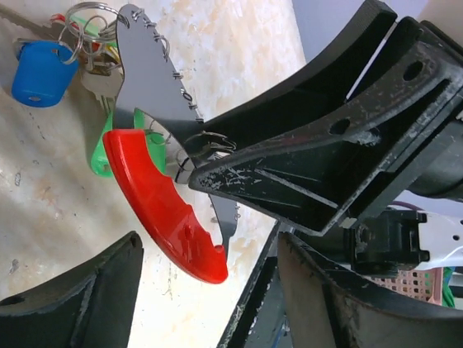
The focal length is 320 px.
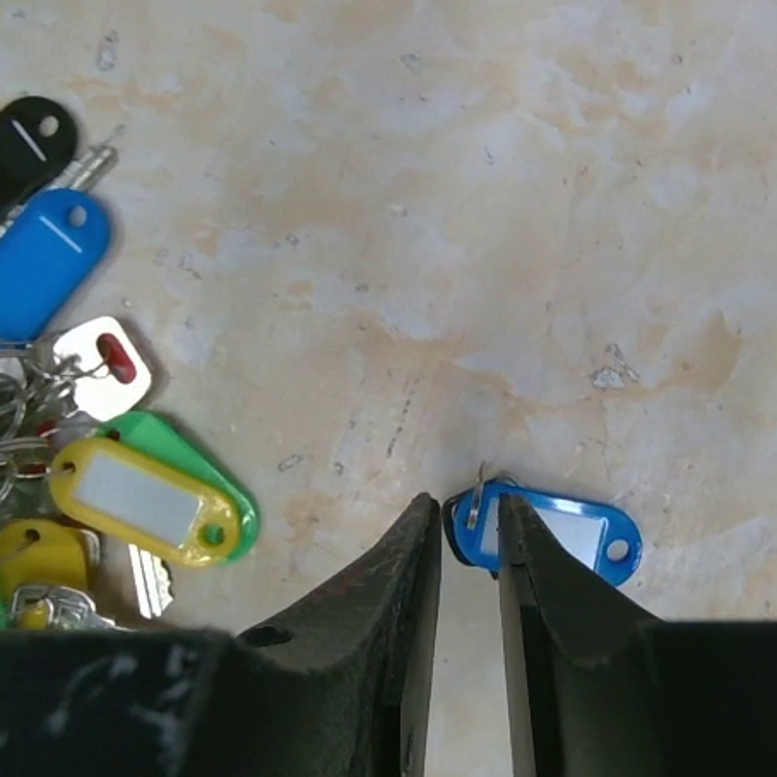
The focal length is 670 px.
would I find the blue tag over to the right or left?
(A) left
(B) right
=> A
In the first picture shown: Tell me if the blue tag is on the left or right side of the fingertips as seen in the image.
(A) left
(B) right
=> A
